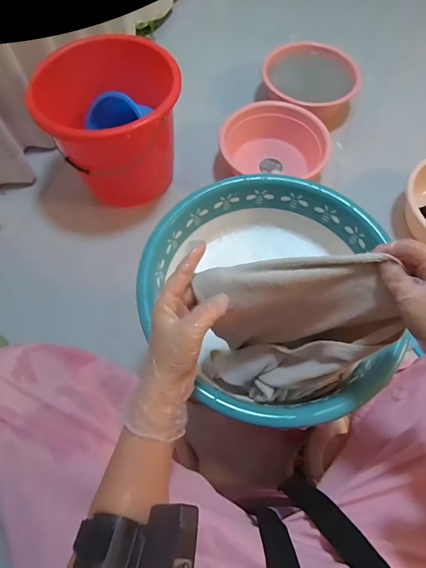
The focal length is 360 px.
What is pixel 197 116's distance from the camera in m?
1.931

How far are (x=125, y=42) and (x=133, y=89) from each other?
10.0cm

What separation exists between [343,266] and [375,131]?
2.073 meters

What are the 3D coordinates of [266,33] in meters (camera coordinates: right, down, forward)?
(0.266, -1.256, 1.778)

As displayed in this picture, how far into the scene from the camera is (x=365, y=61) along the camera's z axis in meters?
1.923

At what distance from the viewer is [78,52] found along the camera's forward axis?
85.4cm

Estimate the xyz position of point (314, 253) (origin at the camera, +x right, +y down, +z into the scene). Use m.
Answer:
(0.167, -0.050, 0.587)

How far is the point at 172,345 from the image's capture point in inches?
12.73

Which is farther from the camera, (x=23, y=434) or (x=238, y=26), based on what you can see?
(x=238, y=26)

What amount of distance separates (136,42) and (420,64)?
1.773 meters

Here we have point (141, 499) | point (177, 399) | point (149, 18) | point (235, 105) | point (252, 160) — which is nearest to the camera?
point (141, 499)

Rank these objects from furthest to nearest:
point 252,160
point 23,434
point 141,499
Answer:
point 252,160 → point 23,434 → point 141,499

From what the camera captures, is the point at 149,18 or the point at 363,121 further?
the point at 363,121

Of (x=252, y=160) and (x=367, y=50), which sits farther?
(x=367, y=50)

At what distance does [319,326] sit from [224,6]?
1834 mm

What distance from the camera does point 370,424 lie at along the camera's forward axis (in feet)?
1.645

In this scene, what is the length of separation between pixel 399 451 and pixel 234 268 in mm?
300

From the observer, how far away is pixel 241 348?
47.8cm

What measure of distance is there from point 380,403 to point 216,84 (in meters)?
1.830

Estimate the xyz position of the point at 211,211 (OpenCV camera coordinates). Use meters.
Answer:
(-0.003, -0.119, 0.580)

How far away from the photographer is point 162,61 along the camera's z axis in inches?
33.66

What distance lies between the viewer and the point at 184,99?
1.853 meters

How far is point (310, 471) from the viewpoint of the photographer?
25.01 inches
